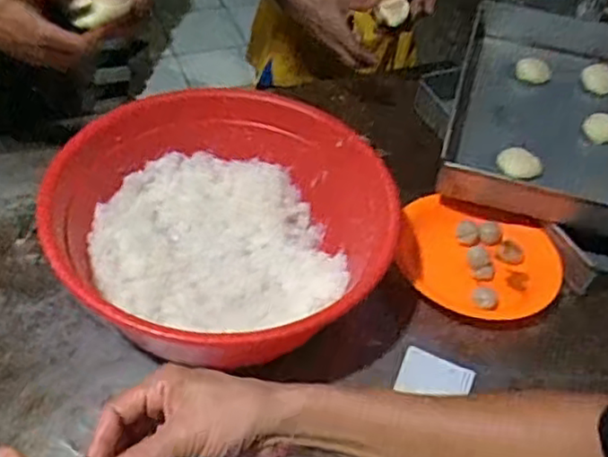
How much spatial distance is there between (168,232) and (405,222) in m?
0.326

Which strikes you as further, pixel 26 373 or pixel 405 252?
pixel 405 252

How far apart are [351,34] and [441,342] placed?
53.8 cm

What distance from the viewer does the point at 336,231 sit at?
93.7 centimetres

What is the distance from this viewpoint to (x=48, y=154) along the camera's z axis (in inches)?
40.23

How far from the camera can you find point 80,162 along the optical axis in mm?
874

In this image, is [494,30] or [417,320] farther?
[494,30]

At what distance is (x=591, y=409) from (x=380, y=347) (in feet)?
1.332

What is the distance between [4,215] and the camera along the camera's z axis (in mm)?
939

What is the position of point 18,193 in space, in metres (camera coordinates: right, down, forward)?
(-0.437, -0.054, 0.995)

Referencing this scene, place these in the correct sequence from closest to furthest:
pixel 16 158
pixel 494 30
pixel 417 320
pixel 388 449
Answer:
pixel 388 449
pixel 417 320
pixel 16 158
pixel 494 30

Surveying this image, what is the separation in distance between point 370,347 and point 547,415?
40.2 centimetres

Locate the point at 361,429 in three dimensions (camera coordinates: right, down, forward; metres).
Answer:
(0.039, 0.136, 0.451)

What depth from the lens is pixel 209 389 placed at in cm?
44.7

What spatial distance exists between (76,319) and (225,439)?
0.460 m

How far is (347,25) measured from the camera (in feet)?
3.588

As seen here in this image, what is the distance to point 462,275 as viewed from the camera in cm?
91.2

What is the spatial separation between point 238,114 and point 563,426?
2.121 ft

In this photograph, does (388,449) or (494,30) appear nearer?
(388,449)

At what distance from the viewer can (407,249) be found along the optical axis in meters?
0.915

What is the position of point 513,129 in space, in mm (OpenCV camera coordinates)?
(382, -179, 1283)

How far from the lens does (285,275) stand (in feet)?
2.951

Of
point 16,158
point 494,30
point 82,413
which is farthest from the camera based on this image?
point 494,30
